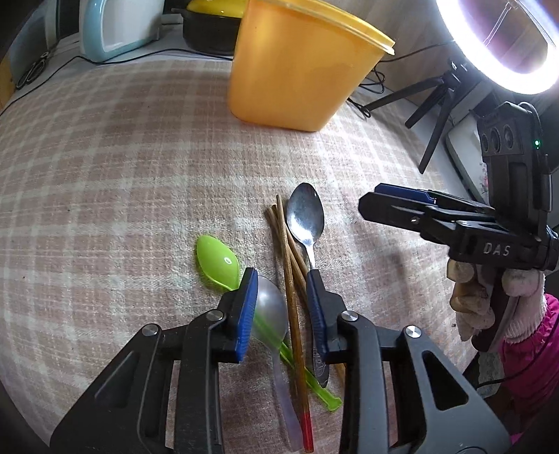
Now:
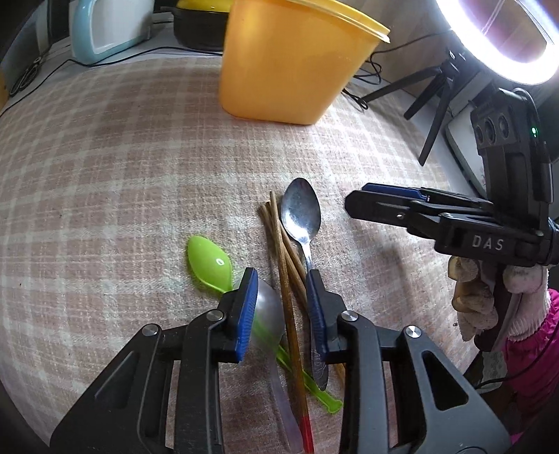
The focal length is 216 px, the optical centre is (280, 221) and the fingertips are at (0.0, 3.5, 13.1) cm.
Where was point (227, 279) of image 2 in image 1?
[235, 278]
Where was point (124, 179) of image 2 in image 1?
[134, 178]
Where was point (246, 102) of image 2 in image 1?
[254, 108]
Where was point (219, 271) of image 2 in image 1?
[227, 270]
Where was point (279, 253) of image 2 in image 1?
[285, 253]
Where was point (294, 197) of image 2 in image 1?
[299, 201]
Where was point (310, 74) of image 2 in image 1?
[318, 83]
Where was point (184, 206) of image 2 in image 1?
[194, 206]
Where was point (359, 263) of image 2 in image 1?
[360, 266]
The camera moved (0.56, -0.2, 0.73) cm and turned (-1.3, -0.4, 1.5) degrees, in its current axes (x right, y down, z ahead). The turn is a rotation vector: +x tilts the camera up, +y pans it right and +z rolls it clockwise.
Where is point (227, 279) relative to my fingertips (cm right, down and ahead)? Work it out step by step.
Same point in image 1: (235, 278)
Lens distortion: small
Without the rotation = (235, 278) rotated by (1.3, 0.4, -1.5) degrees = (238, 274)
Disparity in x = 238 - 227 = 11 px
Pixels from centre = 238 - 280 = -42 px
Depth = (focal length * move right - pixels from centre * move ahead) / disparity = (216 * 0.56 - (-42) * 0.73) / 11 = (120.96 - (-30.66)) / 11 = 151.62 / 11 = 13.8 cm
Right of the camera ≈ -3.5 cm
Down from the camera ≈ 3.9 cm
From the fingertips = (right, down, depth) - fingertips = (-3.5, 3.9, 13.8) - (0.0, 3.5, 13.1) = (-3.5, 0.4, 0.7) cm
Would closing now pinch that exact spot? maybe
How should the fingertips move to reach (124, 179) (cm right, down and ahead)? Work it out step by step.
Same point in image 1: (134, 178)
Lens distortion: too large to triangulate
Depth ≈ 13.8 cm
Right of the camera ≈ -12.6 cm
Down from the camera ≈ -3.3 cm
From the fingertips = (right, down, depth) - fingertips = (-12.6, -3.3, 13.8) - (0.0, 3.5, 13.1) = (-12.6, -6.8, 0.7) cm
Would closing now pinch that exact spot? no
